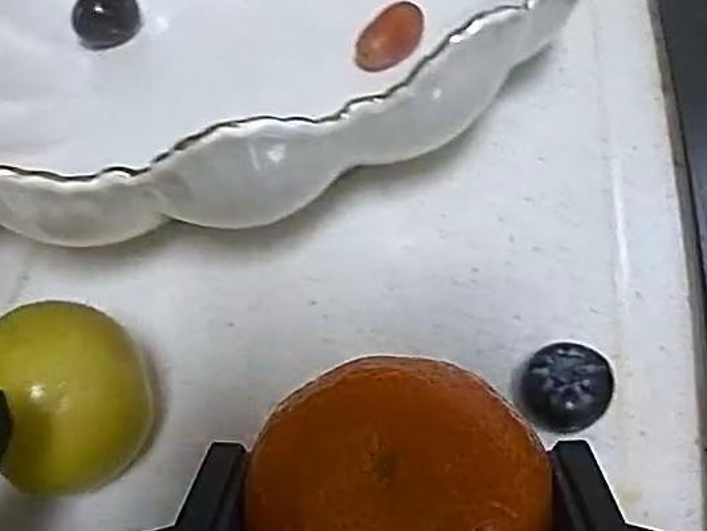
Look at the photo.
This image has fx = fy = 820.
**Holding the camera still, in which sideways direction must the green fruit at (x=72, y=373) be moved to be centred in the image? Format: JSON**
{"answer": "right"}

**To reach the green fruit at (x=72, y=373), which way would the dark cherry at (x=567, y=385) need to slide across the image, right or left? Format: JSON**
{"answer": "left"}

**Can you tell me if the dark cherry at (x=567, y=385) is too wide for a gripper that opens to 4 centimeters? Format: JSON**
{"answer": false}

